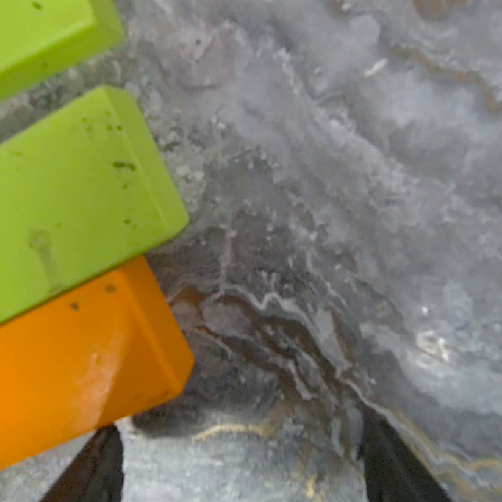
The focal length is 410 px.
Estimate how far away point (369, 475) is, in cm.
9.1
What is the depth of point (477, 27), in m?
0.080
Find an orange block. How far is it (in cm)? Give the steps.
Pixel: (82, 363)
Edge pixels: (24, 314), (82, 433)
Apparent size = sqrt((82 - 24)**2 + (433 - 314)**2) = 132 px
Real size ~ 2.6 cm
Distance from the camera = focal length * real size / apparent size = 410 * 2.6 / 132 = 8.1 cm
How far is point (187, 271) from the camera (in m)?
0.094
